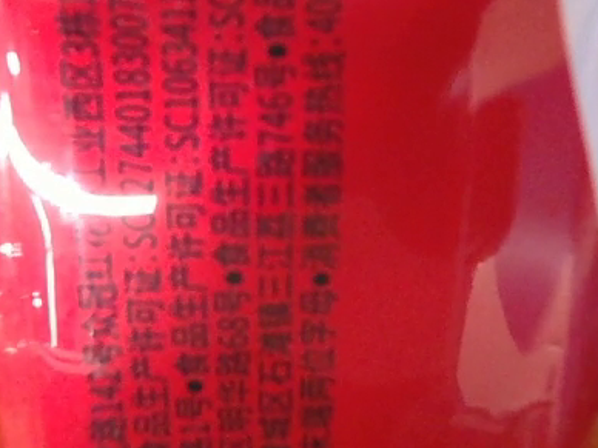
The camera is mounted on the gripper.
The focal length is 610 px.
If I'm looking through this camera, how far away is the red-labelled bottle at (245,185)? Tell me briefly. Close to 0.051 m.
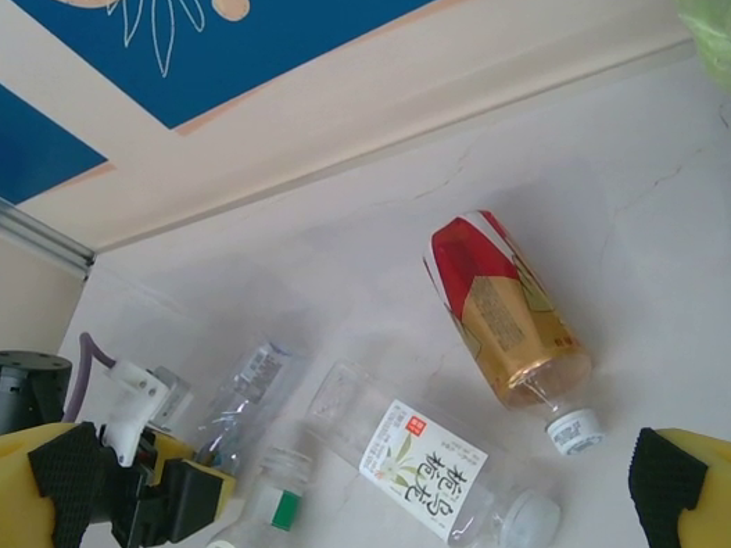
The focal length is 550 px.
If I'm looking through this camera, how far away is the amber bottle at (506,319)? Tell me briefly. Close to 0.361 m.
